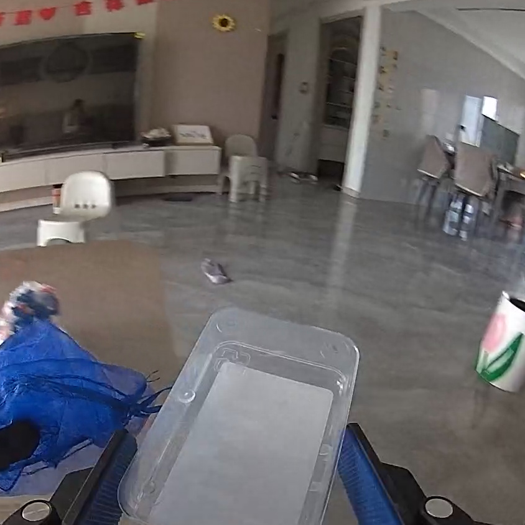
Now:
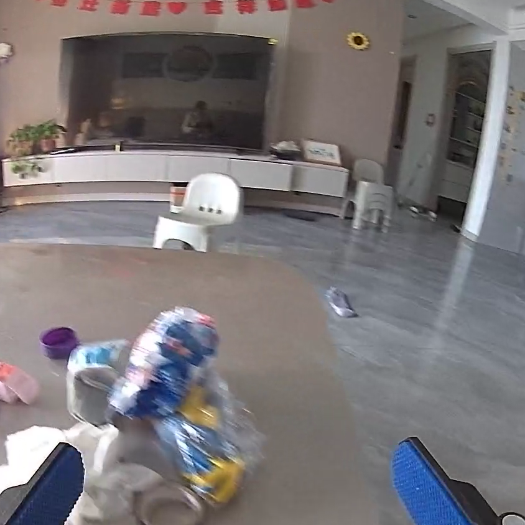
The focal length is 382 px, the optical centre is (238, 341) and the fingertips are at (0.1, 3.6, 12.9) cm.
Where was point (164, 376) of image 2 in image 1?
[18, 329]
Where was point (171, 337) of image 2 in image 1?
[20, 302]
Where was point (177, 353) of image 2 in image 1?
[24, 311]
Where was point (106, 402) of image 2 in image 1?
out of view
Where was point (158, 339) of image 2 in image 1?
[12, 305]
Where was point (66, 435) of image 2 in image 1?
out of view
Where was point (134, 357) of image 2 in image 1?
out of view
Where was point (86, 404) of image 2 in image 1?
out of view
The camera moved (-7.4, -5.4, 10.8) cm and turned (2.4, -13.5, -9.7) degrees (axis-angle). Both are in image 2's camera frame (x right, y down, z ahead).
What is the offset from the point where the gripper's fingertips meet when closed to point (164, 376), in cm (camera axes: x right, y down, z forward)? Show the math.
In image 1: (18, 329)
Lens distortion: too large to triangulate
Depth ≈ 29.5 cm
Right of the camera = (x - centre x) × depth / focal length = (164 - 238) × 29.5 / 382 = -5.7 cm
Down from the camera = (y - centre y) × depth / focal length = (376 - 341) × 29.5 / 382 = 2.7 cm
From the fingertips = (right, down, depth) - fingertips = (-5.7, 2.7, 29.5) - (0.1, 3.6, 12.9) = (-5.8, -0.9, 16.6) cm
Between the fingers? no
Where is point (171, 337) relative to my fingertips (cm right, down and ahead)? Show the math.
In image 1: (20, 302)
Lens distortion: too large to triangulate
Depth ≈ 30.2 cm
Right of the camera = (x - centre x) × depth / focal length = (171 - 238) × 30.2 / 382 = -5.3 cm
Down from the camera = (y - centre y) × depth / focal length = (337 - 341) × 30.2 / 382 = -0.3 cm
From the fingertips = (right, down, depth) - fingertips = (-5.3, -0.3, 30.2) - (0.1, 3.6, 12.9) = (-5.4, -3.9, 17.3) cm
Between the fingers? no
